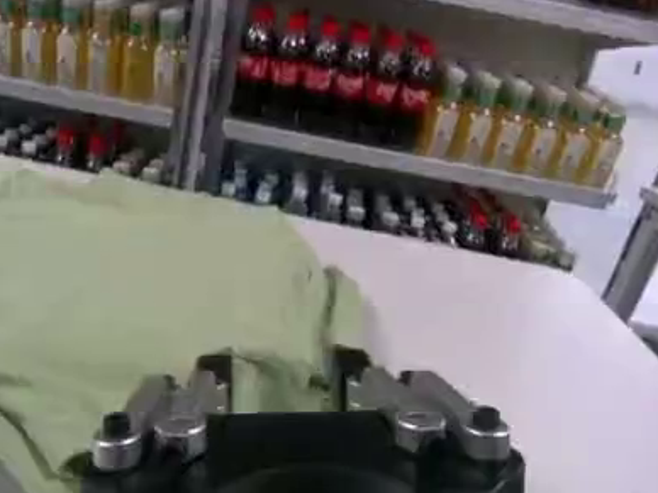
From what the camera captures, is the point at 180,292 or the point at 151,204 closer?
the point at 180,292

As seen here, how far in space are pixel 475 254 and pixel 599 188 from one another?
87.1 cm

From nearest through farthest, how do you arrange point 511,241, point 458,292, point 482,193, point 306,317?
1. point 306,317
2. point 458,292
3. point 511,241
4. point 482,193

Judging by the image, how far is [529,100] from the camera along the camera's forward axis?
4.167ft

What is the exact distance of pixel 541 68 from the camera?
5.096ft

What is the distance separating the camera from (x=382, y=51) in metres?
1.215

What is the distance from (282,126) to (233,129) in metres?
0.108

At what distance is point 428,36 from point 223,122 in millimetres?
611

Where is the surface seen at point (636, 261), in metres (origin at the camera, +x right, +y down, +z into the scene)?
(0.609, 0.030, 1.183)

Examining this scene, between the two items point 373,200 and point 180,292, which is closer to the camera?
point 180,292

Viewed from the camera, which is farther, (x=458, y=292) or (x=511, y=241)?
(x=511, y=241)

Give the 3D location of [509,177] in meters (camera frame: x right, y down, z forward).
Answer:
(0.389, -0.151, 1.269)

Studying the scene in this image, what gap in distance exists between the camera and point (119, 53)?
3.884 ft

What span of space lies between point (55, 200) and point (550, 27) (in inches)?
55.49

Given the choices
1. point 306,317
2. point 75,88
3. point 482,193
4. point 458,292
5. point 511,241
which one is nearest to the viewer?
point 306,317

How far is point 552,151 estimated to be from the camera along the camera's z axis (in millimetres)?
1284

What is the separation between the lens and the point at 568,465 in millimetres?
313

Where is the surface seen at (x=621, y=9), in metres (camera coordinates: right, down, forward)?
(0.609, -0.498, 1.239)

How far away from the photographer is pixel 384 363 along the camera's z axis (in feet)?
1.182

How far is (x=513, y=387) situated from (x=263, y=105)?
3.273 feet

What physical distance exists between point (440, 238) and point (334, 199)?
0.861 feet

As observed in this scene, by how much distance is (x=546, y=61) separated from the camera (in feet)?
5.066

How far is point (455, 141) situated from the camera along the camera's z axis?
4.191 ft
